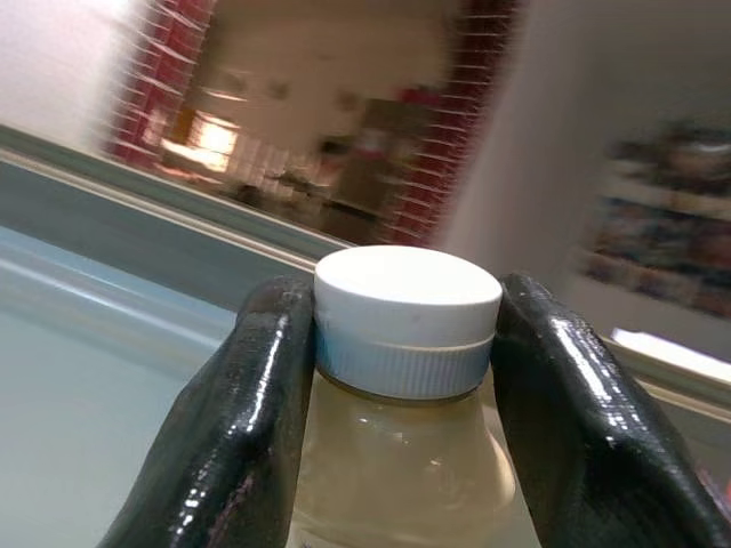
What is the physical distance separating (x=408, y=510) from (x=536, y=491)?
0.082 ft

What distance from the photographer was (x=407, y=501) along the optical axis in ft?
0.278

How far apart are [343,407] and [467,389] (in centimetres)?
2.3

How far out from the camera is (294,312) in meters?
0.078

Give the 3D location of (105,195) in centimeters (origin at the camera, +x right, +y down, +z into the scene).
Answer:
(-9.5, -2.7, 16.8)

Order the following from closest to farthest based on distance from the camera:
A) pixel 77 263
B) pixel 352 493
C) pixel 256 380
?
pixel 256 380 → pixel 352 493 → pixel 77 263

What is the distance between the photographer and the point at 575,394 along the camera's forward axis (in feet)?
0.207

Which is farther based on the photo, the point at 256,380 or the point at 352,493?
the point at 352,493

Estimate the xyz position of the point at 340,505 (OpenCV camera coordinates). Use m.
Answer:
(-0.005, 0.044, 0.086)

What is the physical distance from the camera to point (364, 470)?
8.4cm

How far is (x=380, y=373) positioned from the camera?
0.258 feet

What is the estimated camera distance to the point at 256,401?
0.195 ft

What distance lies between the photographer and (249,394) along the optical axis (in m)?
0.060

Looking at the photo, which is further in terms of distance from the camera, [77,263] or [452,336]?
[77,263]

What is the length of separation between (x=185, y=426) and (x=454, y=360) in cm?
4.3

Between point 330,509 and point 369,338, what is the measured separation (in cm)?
3.6

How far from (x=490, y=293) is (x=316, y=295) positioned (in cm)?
3.2

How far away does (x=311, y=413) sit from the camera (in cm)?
8.7

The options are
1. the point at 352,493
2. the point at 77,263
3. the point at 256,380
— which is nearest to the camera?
the point at 256,380

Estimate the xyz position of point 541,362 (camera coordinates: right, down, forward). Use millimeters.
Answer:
(27, 14, 70)

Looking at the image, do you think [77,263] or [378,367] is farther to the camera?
[77,263]

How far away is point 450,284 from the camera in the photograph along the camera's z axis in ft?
0.283

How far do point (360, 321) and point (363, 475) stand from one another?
3.0 cm
